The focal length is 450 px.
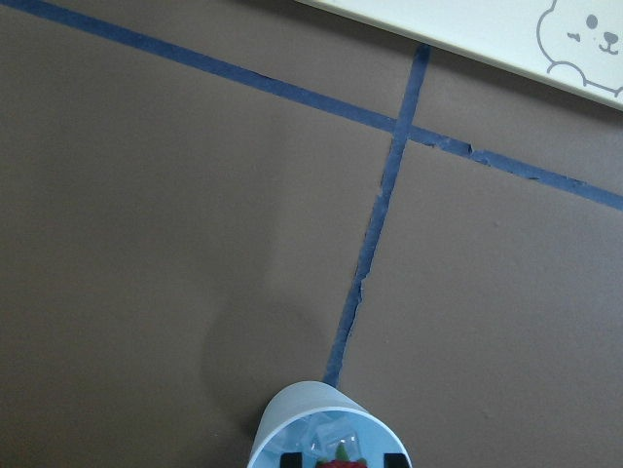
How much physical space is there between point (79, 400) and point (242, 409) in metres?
0.095

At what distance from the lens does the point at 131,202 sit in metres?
0.272

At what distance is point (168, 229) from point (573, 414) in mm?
293

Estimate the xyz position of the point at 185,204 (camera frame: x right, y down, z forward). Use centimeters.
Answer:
(-7.7, -2.0, 27.6)

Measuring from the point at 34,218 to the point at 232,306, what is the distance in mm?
126

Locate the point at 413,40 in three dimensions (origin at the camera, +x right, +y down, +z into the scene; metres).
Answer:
(0.067, -0.130, 0.300)

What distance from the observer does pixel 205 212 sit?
277 mm

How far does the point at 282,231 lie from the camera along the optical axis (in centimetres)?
28.3

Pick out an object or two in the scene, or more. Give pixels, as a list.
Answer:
- strawberry [342,460]
- cup [293,419]

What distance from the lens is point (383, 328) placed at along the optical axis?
28.9 centimetres

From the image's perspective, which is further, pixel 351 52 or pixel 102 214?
pixel 351 52

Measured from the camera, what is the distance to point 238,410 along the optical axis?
0.275 m

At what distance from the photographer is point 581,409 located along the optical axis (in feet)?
1.002

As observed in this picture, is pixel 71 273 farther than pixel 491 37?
No

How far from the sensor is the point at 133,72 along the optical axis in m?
0.275

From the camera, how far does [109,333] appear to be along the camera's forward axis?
26.7cm

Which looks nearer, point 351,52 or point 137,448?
point 137,448

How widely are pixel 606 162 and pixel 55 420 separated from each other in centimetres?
39.2
